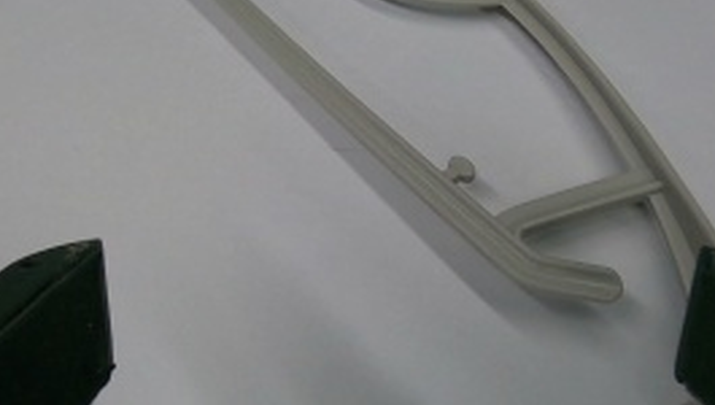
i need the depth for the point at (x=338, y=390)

167 millimeters

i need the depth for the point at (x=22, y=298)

69 millimeters

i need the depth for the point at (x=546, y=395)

162 millimeters

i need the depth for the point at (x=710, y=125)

209 millimeters

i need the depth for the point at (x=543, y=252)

184 millimeters

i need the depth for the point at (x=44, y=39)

268 millimeters

